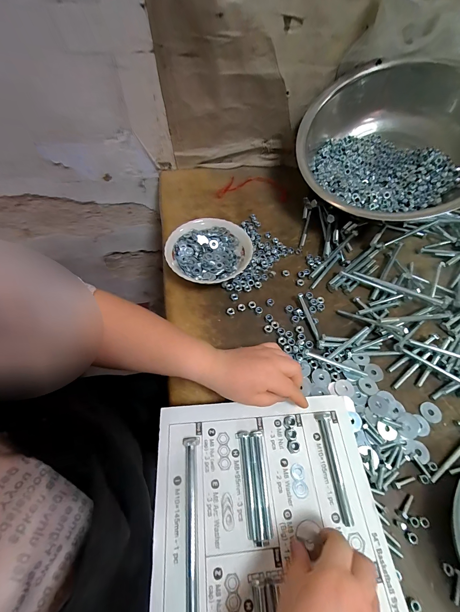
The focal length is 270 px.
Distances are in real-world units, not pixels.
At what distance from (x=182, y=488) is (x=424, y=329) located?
0.436 metres

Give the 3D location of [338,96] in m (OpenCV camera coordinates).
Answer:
(0.225, -0.438, 0.557)

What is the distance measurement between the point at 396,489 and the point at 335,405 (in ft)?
0.372

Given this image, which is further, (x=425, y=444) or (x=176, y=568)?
(x=425, y=444)

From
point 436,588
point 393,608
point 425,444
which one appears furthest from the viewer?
point 425,444

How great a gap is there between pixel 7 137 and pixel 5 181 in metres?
0.118

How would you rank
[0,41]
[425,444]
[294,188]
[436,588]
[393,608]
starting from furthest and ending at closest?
[294,188], [0,41], [425,444], [436,588], [393,608]

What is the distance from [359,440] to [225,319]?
0.253m

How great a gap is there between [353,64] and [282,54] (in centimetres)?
15.9

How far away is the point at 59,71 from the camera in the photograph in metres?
0.413

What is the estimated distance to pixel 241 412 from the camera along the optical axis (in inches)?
13.34

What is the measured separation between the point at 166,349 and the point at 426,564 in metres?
0.366

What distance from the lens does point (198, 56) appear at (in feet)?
1.642

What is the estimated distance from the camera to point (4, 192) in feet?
2.134

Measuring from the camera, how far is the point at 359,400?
0.376 m

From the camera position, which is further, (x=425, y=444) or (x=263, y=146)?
(x=263, y=146)

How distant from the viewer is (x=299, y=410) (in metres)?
0.344

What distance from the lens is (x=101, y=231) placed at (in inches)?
31.18

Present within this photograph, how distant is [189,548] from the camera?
0.873 ft

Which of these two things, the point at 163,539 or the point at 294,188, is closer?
the point at 163,539

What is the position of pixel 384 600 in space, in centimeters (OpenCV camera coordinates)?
(14.6, 28.0, 25.3)

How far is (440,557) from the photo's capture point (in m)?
0.291

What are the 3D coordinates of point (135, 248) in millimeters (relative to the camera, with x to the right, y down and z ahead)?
(-304, -184, 860)
